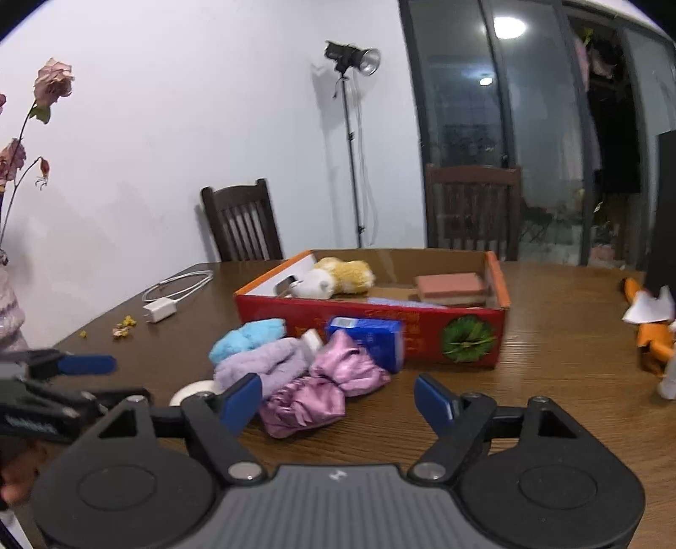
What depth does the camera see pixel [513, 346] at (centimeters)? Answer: 33.7 cm
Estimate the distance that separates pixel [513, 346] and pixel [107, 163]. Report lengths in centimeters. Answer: 92.6 cm
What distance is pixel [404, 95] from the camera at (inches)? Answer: 63.0 in
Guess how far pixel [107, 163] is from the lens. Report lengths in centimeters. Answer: 57.1 cm
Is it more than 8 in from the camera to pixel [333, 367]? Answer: Yes
